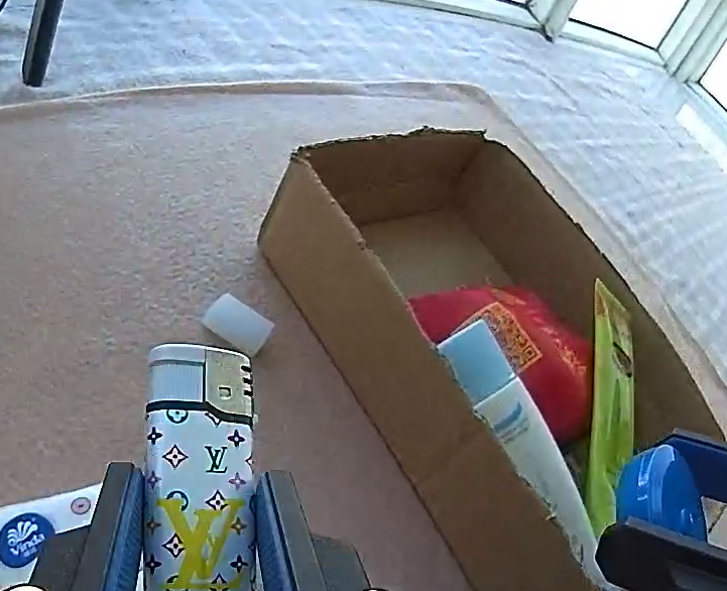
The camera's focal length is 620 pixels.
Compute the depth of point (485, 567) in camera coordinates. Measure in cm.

Around 24.8 cm.

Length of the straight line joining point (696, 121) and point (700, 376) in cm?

Around 94.9 cm.

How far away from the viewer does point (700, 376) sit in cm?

Around 47.5 cm.

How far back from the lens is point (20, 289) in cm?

Around 24.8 cm.

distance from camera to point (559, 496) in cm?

Around 25.0 cm.

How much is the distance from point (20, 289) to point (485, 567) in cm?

Around 24.1 cm.

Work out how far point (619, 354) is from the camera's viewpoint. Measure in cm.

Around 32.3 cm.

